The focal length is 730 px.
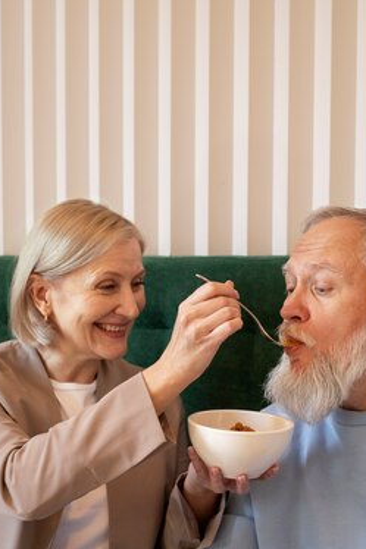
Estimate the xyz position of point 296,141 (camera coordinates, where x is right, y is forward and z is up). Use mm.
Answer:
(304, 1998, 354)

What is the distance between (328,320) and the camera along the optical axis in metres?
1.35

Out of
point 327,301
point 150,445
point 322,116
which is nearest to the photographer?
point 150,445

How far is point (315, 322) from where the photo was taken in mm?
1361

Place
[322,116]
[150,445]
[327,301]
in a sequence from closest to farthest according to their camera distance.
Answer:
[150,445] < [327,301] < [322,116]

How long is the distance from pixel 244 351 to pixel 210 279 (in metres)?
0.19

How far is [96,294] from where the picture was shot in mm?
1545

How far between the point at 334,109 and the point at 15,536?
1321 mm

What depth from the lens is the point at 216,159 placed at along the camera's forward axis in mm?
2073

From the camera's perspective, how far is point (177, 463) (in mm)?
1605

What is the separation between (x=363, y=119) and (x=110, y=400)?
112 centimetres

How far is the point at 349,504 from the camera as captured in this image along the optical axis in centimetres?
127

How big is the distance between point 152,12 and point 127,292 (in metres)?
0.96

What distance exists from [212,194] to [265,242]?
0.20m

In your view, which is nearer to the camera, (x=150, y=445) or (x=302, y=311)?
(x=150, y=445)

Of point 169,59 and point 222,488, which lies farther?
point 169,59

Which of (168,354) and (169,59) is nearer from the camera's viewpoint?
(168,354)

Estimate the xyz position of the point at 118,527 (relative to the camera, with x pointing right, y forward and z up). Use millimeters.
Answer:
(-133, 1463, -519)

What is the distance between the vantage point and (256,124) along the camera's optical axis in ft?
6.67

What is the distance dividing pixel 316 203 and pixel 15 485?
44.9 inches

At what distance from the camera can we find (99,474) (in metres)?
1.18

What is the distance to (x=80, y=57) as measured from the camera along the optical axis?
88.4 inches

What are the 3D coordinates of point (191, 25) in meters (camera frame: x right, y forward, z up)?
(0.02, 2.10, 0.69)
